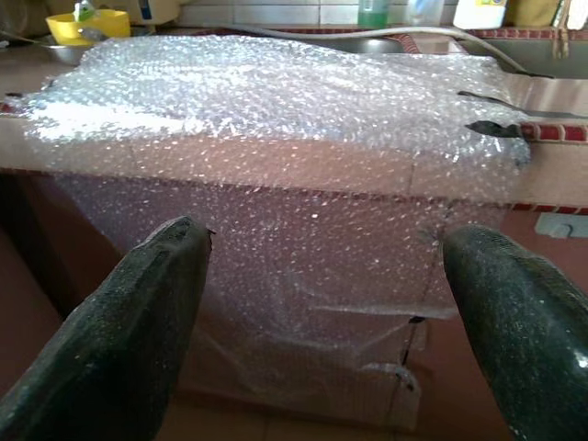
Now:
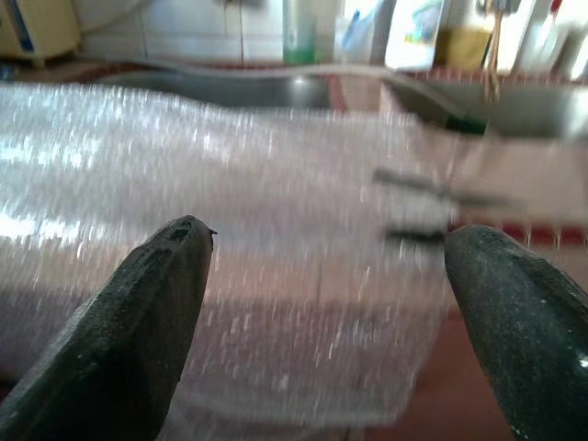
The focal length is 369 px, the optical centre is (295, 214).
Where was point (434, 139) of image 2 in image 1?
[507, 75]
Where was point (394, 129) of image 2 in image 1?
[473, 61]
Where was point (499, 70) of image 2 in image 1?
[570, 27]
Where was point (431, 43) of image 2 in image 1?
[501, 5]
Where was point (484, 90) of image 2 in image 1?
[553, 46]
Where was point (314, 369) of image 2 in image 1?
[400, 253]
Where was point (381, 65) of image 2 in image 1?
[451, 27]
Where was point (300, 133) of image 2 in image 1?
[395, 66]
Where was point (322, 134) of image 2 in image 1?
[412, 67]
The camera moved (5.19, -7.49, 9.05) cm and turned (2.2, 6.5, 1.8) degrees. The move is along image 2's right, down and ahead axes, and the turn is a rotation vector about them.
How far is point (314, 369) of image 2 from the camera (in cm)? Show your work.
In image 1: (400, 253)
Lens distortion: small
Without the rotation = (400, 253) rotated by (-2.2, -6.5, -1.8) degrees = (358, 264)
Parallax in y = 264 - 369 = -105 px
Pixels from centre = 264 - 214 = 50 px
Depth = (focal length * move down - pixels from centre * move ahead) / parallax = (369 * (-7.49) - 50 * 9.05) / (-105) = (-2763.81 - 452.5) / (-105) = -3216.31 / (-105) = 30.6 cm
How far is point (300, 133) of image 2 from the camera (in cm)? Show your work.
In image 1: (395, 66)
Lens distortion: small
Without the rotation = (395, 66) rotated by (-2.2, -6.5, -1.8) degrees = (346, 83)
Parallax in y = 83 - 133 = -50 px
Pixels from centre = 83 - 214 = -131 px
Depth = (focal length * move down - pixels from centre * move ahead) / parallax = (369 * (-7.49) - (-131) * 9.05) / (-50) = (-2763.81 - (-1185.55)) / (-50) = -1578.26 / (-50) = 31.6 cm
